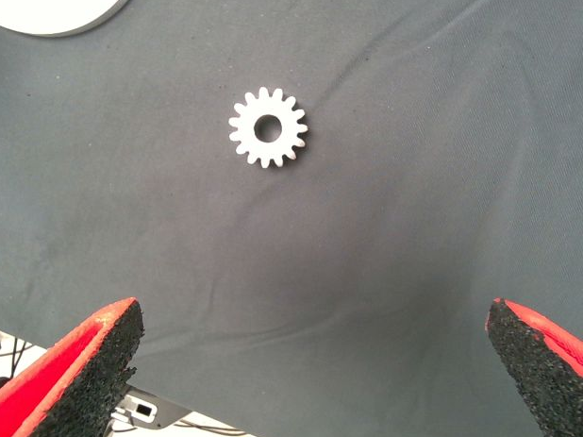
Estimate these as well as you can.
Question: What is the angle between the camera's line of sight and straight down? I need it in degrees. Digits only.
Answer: 13

